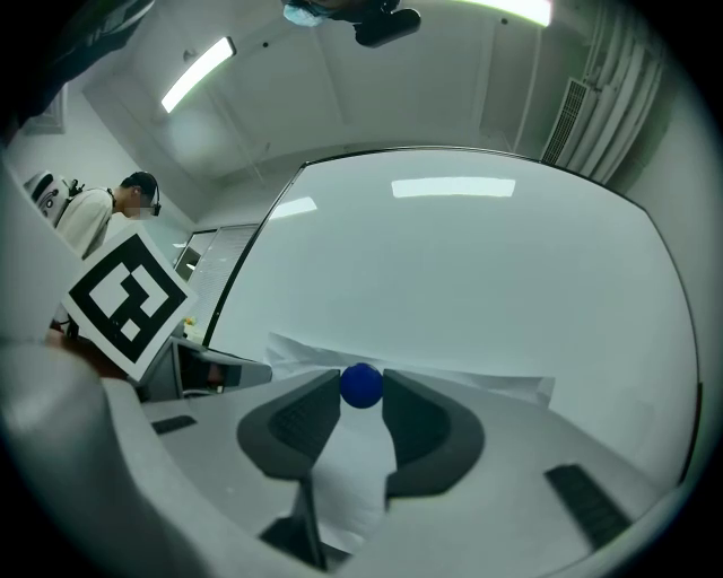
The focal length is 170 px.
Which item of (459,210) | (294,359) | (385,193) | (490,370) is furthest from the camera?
(385,193)

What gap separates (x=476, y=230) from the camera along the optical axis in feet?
0.58

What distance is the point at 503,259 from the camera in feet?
0.51

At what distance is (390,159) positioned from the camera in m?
0.28

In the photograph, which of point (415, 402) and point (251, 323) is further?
point (251, 323)

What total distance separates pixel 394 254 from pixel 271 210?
27.3 centimetres

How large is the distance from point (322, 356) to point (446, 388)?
0.403 feet

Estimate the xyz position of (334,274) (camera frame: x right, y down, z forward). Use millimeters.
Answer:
(-33, -14, 198)

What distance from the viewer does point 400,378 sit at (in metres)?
0.09

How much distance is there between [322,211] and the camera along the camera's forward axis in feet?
0.84

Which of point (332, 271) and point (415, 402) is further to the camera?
point (332, 271)

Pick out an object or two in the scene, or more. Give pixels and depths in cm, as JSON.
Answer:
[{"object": "round blue magnet", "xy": [362, 384], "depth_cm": 9.9}]

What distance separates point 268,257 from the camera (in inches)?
9.59

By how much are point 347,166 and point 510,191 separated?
0.972ft

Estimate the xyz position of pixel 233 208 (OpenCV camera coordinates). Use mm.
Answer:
(-1596, -969, 1699)

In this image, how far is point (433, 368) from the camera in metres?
0.13

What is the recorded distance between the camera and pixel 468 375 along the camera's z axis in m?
0.12

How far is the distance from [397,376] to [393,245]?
14.7 cm
